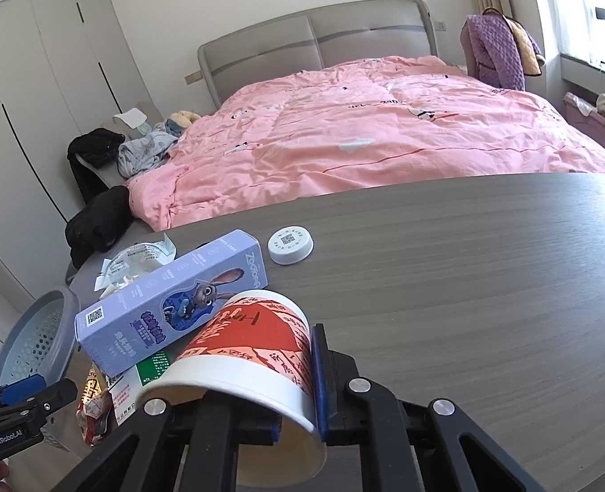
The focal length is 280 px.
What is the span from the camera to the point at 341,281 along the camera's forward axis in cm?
20.7

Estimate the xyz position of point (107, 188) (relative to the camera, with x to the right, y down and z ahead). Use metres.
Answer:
(-1.206, -0.381, 1.371)

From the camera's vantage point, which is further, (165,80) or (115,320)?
(165,80)

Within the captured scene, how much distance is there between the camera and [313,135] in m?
0.672

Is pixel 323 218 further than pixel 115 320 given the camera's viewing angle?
Yes

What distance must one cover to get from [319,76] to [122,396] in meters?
1.963

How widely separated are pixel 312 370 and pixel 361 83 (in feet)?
5.001

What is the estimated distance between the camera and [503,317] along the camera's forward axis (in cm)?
14.3

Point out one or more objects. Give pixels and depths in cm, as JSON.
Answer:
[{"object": "white round lid", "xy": [290, 244], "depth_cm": 23.6}, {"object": "grey table", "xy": [478, 299], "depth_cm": 16.0}]

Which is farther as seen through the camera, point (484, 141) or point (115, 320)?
point (484, 141)

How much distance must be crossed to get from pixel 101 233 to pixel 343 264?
2.488 feet

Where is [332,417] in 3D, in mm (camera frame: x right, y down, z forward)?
(8, 45, 62)

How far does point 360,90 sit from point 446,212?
1125 millimetres

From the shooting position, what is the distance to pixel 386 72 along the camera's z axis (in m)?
1.378

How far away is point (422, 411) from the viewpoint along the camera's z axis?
6.4 cm

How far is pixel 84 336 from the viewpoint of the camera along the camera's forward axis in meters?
0.126

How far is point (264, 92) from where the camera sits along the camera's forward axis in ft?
5.433

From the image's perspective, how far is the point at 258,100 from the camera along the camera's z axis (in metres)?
1.498
